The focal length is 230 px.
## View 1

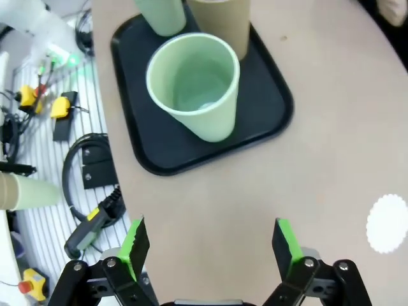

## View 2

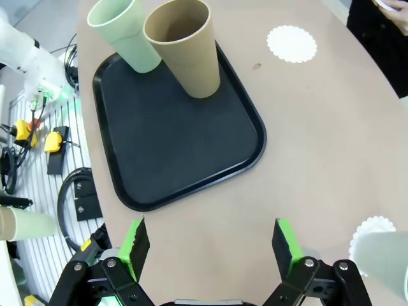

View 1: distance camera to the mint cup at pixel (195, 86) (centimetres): 29.4
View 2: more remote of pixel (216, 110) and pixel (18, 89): pixel (18, 89)
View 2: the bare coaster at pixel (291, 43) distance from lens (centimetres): 37.9
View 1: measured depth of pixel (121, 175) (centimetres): 36.9
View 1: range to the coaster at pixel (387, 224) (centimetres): 28.4
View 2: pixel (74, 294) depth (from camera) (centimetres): 7.2
